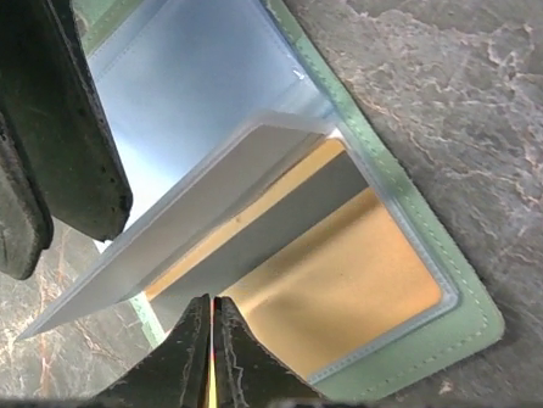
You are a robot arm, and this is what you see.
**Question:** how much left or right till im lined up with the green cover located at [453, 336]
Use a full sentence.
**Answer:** The side offset from the fingertips to the green cover located at [453, 336] works out to 0.067 m to the right.

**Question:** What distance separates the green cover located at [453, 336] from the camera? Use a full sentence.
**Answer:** From the viewpoint of this photo, the green cover located at [453, 336] is 0.145 m away.

